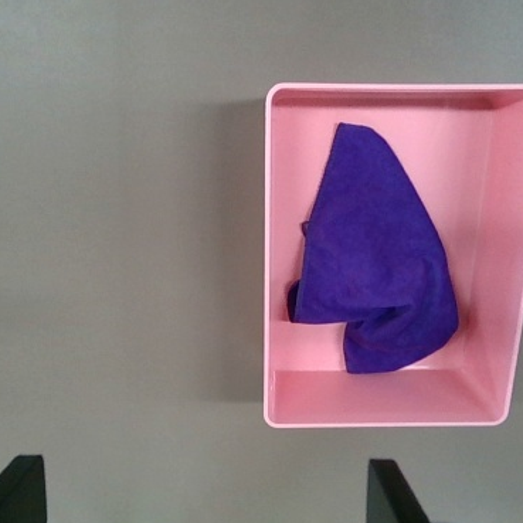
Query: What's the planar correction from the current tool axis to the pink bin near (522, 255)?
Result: right: 26.3 centimeters; up: 3.5 centimeters
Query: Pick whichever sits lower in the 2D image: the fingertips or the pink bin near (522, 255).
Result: the fingertips
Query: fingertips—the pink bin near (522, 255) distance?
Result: 42.8 centimeters
